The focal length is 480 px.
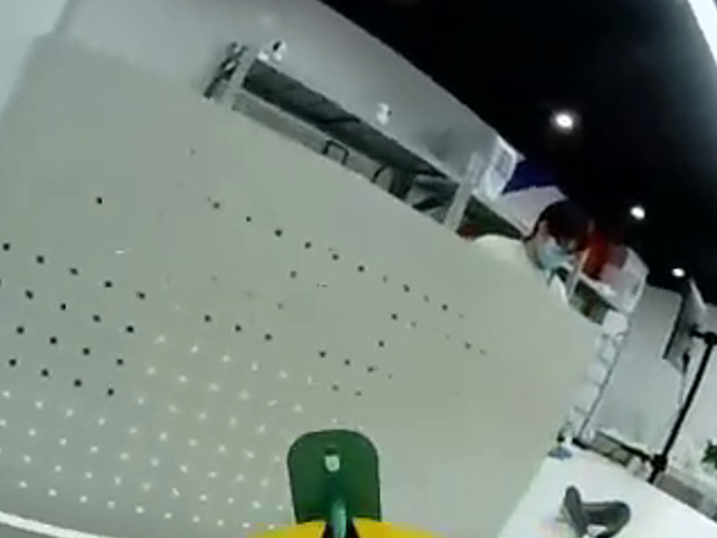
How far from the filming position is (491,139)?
301.5 centimetres

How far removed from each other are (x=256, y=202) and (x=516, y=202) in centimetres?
408.8

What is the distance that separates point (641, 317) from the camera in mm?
4973

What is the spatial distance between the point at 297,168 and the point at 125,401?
21.5 cm

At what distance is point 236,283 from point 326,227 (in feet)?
0.27

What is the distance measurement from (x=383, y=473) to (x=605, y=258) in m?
5.06

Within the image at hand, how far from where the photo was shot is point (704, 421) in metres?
4.29

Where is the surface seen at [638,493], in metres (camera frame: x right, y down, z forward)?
(1.019, 0.779, 1.357)

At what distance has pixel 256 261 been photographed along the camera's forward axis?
1.131ft

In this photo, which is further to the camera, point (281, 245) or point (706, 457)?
point (706, 457)

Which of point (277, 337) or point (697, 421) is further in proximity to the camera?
point (697, 421)

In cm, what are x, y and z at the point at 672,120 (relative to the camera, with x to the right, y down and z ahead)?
(227.8, -109.8, 279.9)

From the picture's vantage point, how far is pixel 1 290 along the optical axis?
0.26 m

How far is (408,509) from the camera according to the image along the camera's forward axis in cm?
49.2

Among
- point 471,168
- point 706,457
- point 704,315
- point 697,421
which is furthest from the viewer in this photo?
point 697,421

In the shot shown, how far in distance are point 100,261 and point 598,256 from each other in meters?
5.21

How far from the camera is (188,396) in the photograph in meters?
0.34

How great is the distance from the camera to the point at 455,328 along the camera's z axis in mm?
458

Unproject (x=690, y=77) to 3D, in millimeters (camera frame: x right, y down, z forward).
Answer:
(2093, -1224, 2292)

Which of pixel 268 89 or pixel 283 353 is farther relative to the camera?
pixel 268 89

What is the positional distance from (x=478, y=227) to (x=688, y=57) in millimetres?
2054

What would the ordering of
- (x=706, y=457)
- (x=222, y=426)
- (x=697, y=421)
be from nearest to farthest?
1. (x=222, y=426)
2. (x=706, y=457)
3. (x=697, y=421)

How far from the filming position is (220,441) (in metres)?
0.36
